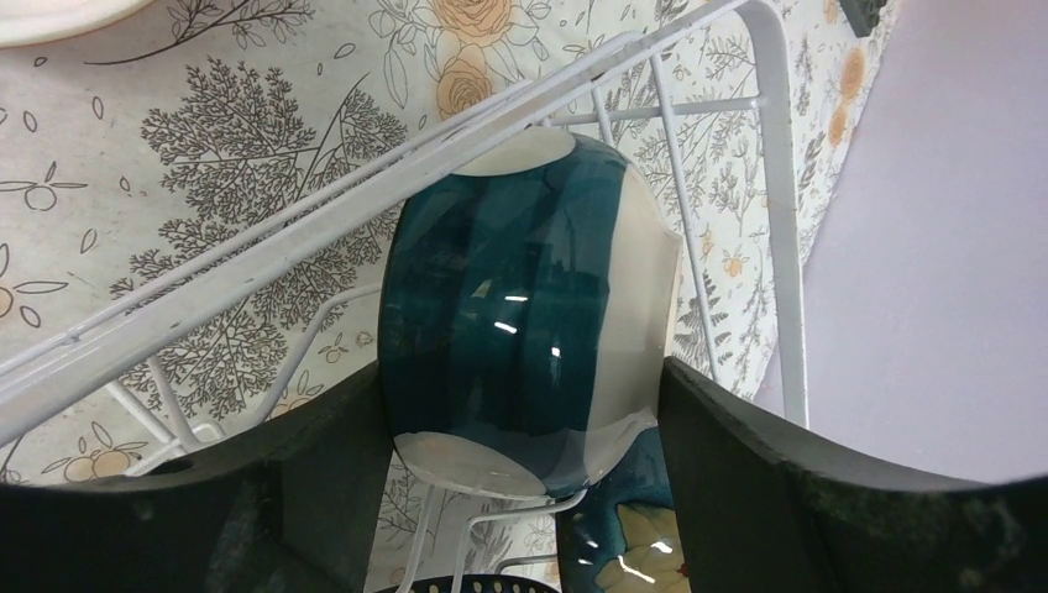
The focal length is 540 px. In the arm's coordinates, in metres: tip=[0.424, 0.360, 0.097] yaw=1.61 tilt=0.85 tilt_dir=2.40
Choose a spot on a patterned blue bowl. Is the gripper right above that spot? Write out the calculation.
Patterned blue bowl: at (630, 542)
Going straight down, the gripper lands at: (526, 368)
Error right in the picture: about 0.035 m
Error up in the picture: about -0.072 m
Picture right, in the arm's axes = (cos(yaw), sin(yaw)) = (cos(1.61), sin(1.61)) = (-0.039, 0.999)
Picture up, in the arm's axes = (-sin(yaw), cos(yaw)) = (-0.999, -0.039)
Move = error right * picture right + error up * picture up = 0.035 * (-0.039, 0.999) + (-0.072) * (-0.999, -0.039) = (0.071, 0.038) m
Goal = tip + move = (0.424, 0.360) + (0.071, 0.038) = (0.495, 0.398) m
Distance to move = sqrt(0.071^2 + 0.038^2) = 0.081 m
Lined up (within 0.02 m)? 0.081 >= 0.02, so no
